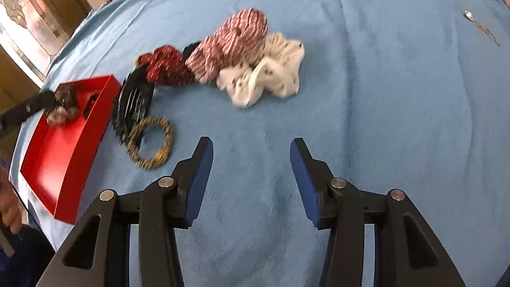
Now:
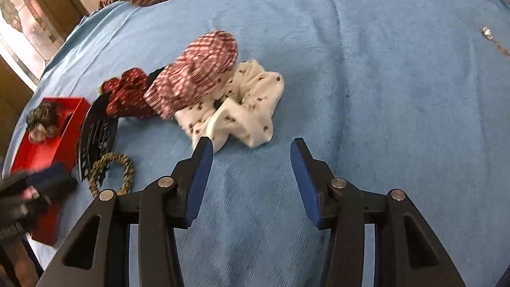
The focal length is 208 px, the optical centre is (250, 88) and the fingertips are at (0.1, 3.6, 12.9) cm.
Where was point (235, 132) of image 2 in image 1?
[271, 84]
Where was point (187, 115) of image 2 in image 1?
[231, 72]
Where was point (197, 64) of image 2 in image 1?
[241, 30]
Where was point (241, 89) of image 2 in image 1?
[272, 53]
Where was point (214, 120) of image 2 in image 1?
[256, 74]
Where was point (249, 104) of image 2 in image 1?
[281, 62]
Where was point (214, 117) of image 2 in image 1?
[255, 72]
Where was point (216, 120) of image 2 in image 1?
[257, 74]
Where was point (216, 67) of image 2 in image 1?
[255, 34]
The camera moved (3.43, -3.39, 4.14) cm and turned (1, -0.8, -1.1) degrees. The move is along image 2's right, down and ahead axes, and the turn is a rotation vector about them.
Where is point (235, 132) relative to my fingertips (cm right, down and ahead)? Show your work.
Match in image 1: (271, 84)
Lens distortion: small
Without the rotation = (271, 84) rotated by (-1, 0.8, 1.1) degrees = (274, 88)
Shift in y = 88 - 132 = -44 px
Pixels from centre = 88 - 88 = 0 px
Depth = (focal length · move down - pixels from centre · move ahead) / shift = (208 · (-3.39) - 0 · 4.14) / (-44) = (-705.12 - 0) / (-44) = -705.12 / (-44) = 16.0 cm
Right of the camera = (x - centre x) · depth / focal length = (235 - 250) · 16.0 / 208 = -1.2 cm
Down from the camera = (y - centre y) · depth / focal length = (132 - 88) · 16.0 / 208 = 3.4 cm
Offset = (right, down, depth) - fingertips = (-1.2, 3.4, 16.0) - (0.1, 3.6, 12.9) = (-1.3, -0.2, 3.1) cm
Would closing now pinch that exact spot? no
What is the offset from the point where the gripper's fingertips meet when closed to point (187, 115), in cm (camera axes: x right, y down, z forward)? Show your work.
Match in image 1: (231, 72)
Lens distortion: small
Without the rotation = (231, 72) rotated by (-1, 0.8, 1.1) degrees = (234, 75)
Shift in x = 234 - 187 = 47 px
Pixels from centre = 234 - 250 = -16 px
Depth = (focal length · move right - pixels from centre · move ahead) / shift = (208 · 3.43 - (-16) · 4.14) / 47 = (713.44 - (-66.24)) / 47 = 779.68 / 47 = 16.6 cm
Right of the camera ≈ -5.2 cm
Down from the camera ≈ 2.3 cm
Offset = (right, down, depth) - fingertips = (-5.2, 2.3, 16.6) - (0.1, 3.6, 12.9) = (-5.3, -1.3, 3.7) cm
Would closing now pinch that exact spot? no
